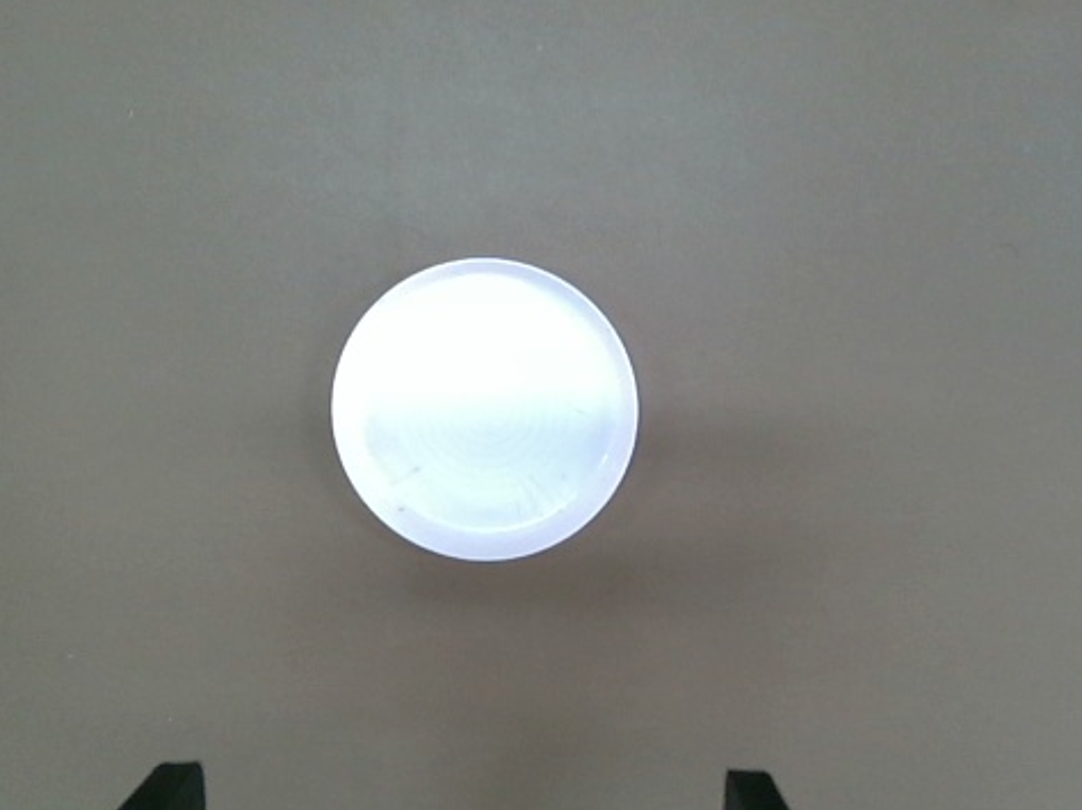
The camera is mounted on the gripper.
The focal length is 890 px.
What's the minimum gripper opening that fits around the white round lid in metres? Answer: 0.184 m
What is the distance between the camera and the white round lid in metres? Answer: 0.552 m
